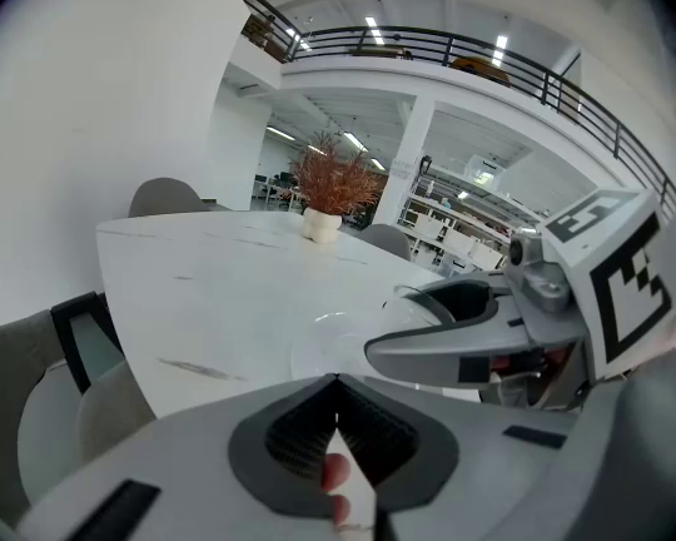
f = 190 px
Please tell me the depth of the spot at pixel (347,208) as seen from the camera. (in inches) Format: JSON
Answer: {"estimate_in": 18.9}
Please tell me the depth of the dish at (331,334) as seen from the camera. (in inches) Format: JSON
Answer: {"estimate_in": 7.8}
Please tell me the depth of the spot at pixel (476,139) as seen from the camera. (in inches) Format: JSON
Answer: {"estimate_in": 93.5}
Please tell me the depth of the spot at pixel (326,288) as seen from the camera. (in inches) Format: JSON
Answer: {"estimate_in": 11.5}
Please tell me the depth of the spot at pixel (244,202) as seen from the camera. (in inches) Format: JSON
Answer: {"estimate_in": 171.8}
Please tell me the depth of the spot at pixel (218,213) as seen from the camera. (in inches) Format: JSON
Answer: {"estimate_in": 19.0}
